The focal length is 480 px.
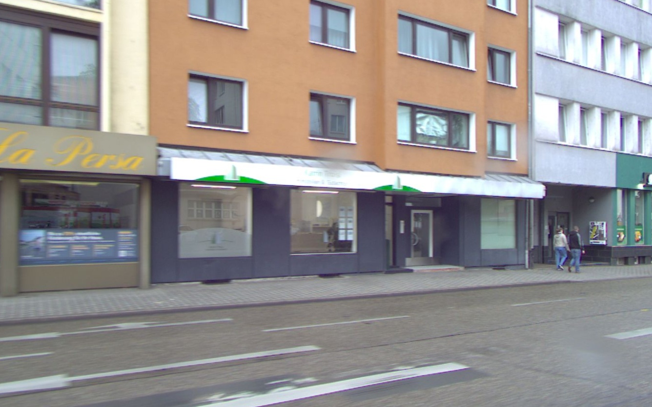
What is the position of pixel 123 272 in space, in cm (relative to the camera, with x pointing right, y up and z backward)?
(-498, -164, -1151)

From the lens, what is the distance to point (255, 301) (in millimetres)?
10519

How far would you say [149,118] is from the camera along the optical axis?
11.9 meters

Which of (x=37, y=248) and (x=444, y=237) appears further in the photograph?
(x=444, y=237)

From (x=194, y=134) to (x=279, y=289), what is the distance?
4.46 m

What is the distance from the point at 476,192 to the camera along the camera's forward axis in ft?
60.1

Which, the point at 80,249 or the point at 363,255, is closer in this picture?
the point at 80,249

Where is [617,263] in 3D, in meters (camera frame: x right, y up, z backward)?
(12.95, -2.60, -21.93)

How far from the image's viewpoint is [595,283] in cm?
1457

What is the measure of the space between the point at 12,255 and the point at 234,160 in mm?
5374

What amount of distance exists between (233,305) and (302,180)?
14.2 ft

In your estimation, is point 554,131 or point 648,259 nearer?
point 554,131

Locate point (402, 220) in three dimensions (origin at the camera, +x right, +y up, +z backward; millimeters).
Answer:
(2806, -613, -17795)

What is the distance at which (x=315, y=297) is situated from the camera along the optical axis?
37.6ft

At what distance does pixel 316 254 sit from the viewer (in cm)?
1452

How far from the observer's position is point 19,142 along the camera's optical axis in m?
9.74

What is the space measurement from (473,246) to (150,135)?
40.2 feet

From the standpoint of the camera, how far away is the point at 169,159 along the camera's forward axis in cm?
1133

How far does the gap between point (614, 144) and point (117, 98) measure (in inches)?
852

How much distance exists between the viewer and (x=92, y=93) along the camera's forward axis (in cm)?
1162

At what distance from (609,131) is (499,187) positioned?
9.12m

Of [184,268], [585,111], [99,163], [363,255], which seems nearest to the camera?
[99,163]

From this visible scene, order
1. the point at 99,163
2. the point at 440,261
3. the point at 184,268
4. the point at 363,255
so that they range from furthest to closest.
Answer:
the point at 440,261 > the point at 363,255 > the point at 184,268 > the point at 99,163
